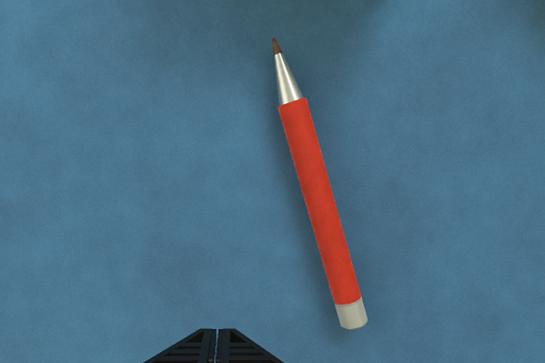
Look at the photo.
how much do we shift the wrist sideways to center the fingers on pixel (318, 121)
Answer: right by 3.8 cm
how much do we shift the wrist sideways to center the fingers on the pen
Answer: right by 3.7 cm
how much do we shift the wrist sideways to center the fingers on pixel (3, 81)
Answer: left by 8.5 cm
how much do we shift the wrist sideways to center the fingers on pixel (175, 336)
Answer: left by 2.0 cm
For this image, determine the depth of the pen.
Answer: 15.2 cm
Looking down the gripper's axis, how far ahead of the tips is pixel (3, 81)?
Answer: 3.5 cm
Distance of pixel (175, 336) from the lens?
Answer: 17.6 cm
